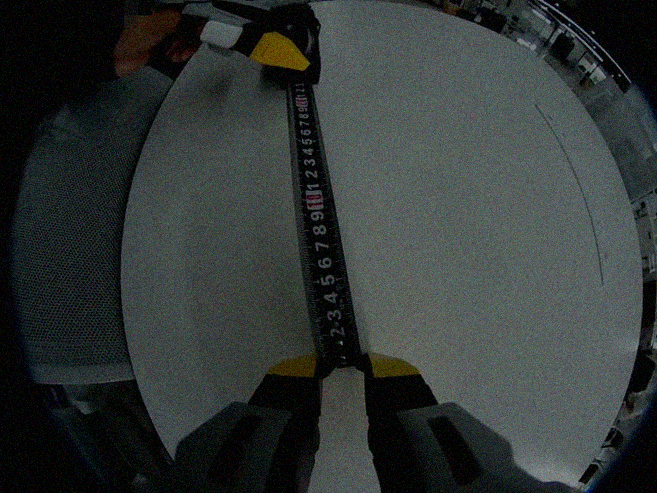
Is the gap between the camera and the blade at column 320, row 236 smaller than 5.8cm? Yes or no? no
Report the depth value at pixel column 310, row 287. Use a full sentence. Looking through the camera, pixel column 310, row 287 is about 11.5cm away.
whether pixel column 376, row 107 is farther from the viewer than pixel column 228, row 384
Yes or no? yes
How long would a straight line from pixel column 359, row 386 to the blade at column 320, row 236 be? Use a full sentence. The direct distance between pixel column 359, row 386 and the blade at column 320, row 236 works out to 9.9cm.
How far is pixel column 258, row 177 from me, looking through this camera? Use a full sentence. The depth at pixel column 258, row 177 is 15.0cm.
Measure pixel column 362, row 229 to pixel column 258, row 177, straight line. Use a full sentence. The 3D distance between pixel column 362, row 229 and pixel column 258, row 177 comes to 8.8cm.
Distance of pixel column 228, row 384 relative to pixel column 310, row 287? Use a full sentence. A string stretched from pixel column 310, row 287 to pixel column 228, row 384 would measure 10.1cm.
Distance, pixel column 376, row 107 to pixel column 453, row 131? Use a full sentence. A string stretched from pixel column 376, row 107 to pixel column 453, row 131 would measure 7.4cm.
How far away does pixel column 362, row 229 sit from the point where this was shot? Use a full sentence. Seen from the camera, pixel column 362, row 229 lies at a depth of 14.1cm.
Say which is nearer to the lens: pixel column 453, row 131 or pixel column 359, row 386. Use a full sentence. Of the two, pixel column 453, row 131 and pixel column 359, row 386, the one nearest the camera is pixel column 359, row 386.
